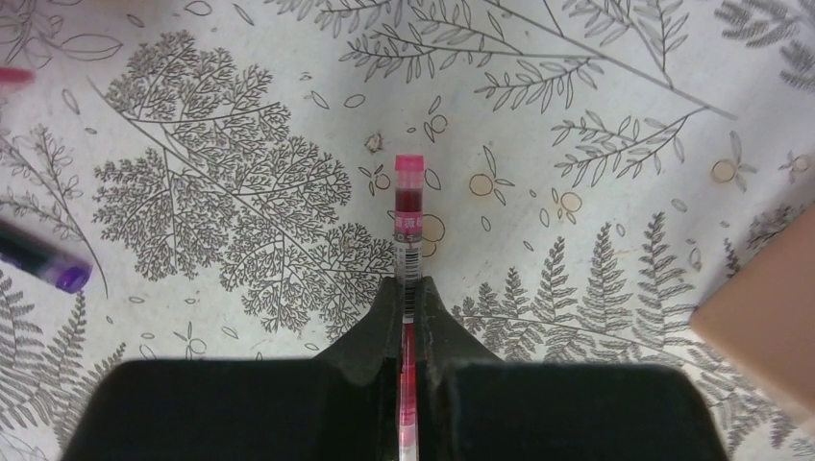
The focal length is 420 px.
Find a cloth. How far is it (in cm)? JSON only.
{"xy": [210, 124], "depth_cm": 14.7}
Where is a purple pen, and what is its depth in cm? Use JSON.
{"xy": [52, 266], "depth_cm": 15.2}
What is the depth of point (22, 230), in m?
0.155
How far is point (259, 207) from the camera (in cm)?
15.3
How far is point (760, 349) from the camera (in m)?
0.134
